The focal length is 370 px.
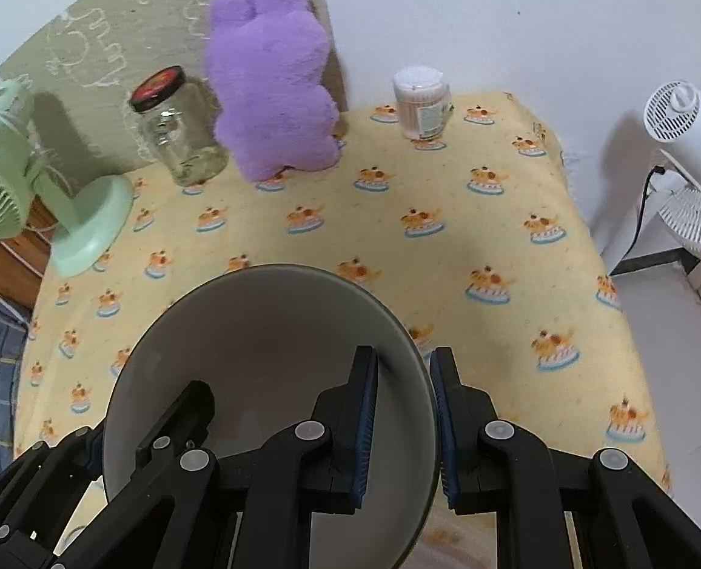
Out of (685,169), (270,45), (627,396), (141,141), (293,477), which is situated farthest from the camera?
(141,141)

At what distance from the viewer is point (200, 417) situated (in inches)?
5.47

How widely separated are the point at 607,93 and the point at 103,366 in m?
0.77

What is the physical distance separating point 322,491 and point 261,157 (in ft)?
1.20

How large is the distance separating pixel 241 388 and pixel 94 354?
12.49 inches

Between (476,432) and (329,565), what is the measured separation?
0.07m

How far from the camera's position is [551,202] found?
0.32 meters

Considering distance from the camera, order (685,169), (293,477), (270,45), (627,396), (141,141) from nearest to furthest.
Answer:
(293,477)
(627,396)
(270,45)
(685,169)
(141,141)

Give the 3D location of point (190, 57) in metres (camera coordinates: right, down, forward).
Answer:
(-0.207, -0.270, 0.366)

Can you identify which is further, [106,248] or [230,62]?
[106,248]

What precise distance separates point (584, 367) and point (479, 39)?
390mm

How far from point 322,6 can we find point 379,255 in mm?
287

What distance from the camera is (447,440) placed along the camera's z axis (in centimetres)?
8.0

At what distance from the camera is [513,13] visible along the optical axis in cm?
32.9

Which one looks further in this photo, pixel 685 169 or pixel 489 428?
pixel 685 169

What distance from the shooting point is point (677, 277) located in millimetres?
913

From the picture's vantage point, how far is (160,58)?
14.14 inches

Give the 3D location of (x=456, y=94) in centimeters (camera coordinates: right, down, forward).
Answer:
(13.4, -24.9, 42.9)

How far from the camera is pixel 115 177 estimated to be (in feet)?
1.54

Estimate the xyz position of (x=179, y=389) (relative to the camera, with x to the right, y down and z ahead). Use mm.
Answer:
(-73, 44, 142)

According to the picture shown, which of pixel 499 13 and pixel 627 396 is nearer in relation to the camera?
pixel 627 396

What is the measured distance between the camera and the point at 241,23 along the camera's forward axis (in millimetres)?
303

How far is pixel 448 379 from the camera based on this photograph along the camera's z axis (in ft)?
0.33
